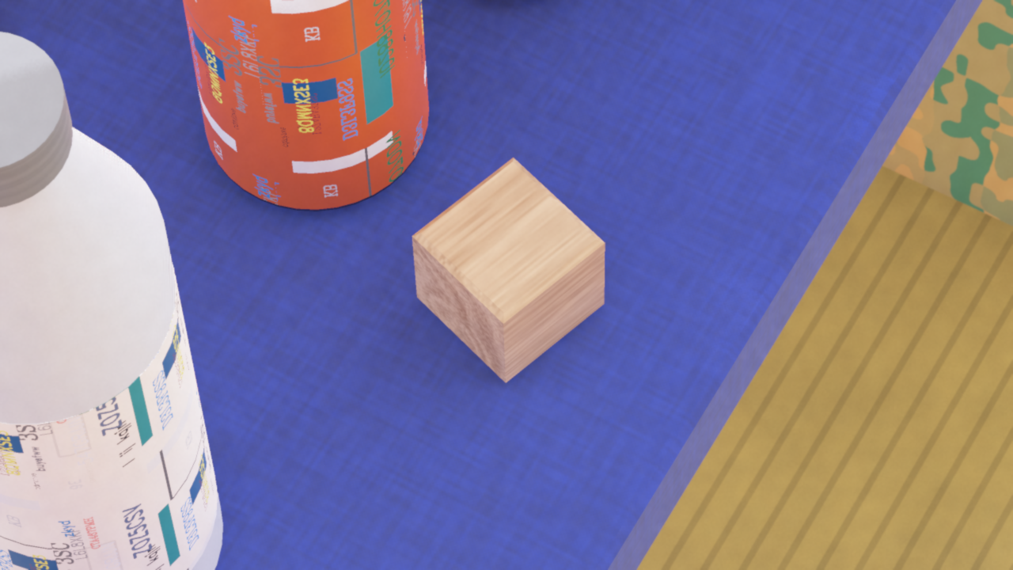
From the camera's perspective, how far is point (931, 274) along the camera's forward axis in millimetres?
1781

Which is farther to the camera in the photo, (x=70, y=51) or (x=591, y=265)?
(x=70, y=51)

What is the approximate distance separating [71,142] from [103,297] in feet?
0.12

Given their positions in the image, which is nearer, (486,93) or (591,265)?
(591,265)

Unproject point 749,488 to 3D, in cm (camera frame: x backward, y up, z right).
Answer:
(-172.4, -9.8, 11.7)

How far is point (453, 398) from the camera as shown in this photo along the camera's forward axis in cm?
81.1

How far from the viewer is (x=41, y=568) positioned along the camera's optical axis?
2.450ft

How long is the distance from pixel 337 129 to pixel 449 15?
7.2 cm

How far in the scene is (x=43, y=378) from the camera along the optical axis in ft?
2.21

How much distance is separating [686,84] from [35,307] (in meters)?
0.23

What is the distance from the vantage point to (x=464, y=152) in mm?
844

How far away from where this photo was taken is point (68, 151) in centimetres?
64.9

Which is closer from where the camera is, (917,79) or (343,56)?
(343,56)

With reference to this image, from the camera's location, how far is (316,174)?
0.82m

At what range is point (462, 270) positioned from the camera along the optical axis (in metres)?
0.79

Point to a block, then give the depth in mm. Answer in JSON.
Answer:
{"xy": [509, 269], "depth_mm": 793}

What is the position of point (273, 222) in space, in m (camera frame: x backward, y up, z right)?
(-0.835, 0.015, -0.055)

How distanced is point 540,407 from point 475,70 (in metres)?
0.09
